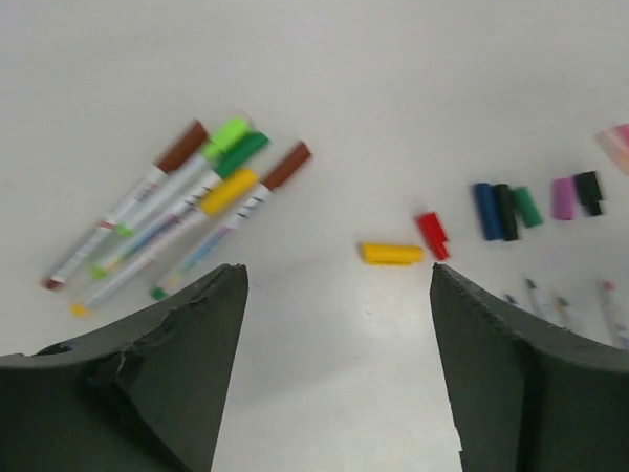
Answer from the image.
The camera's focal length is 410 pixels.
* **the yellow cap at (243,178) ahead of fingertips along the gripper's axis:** 115 mm
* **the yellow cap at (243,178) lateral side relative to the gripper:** left
